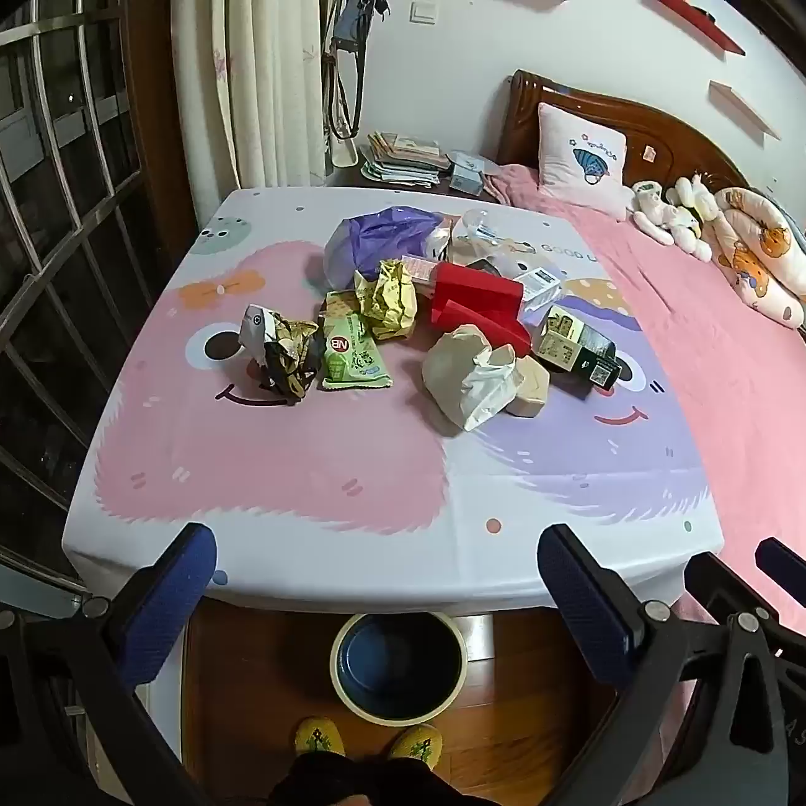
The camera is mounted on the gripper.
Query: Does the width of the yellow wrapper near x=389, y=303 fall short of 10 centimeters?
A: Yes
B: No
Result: A
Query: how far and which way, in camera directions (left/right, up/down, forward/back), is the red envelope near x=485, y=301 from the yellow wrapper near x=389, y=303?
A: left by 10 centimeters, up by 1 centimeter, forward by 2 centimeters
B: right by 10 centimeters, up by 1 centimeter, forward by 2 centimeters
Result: B
